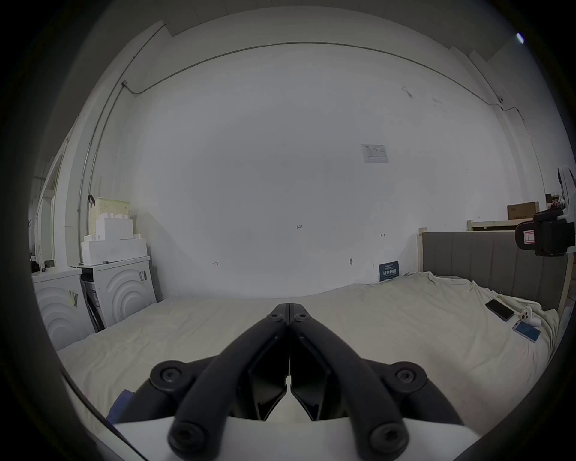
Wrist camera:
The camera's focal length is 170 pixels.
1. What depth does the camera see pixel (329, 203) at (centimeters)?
115.3
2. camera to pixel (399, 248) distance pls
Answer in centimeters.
113.1
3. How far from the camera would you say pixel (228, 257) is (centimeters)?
117.2
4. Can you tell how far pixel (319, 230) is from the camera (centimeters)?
115.4
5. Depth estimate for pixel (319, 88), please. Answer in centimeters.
116.2
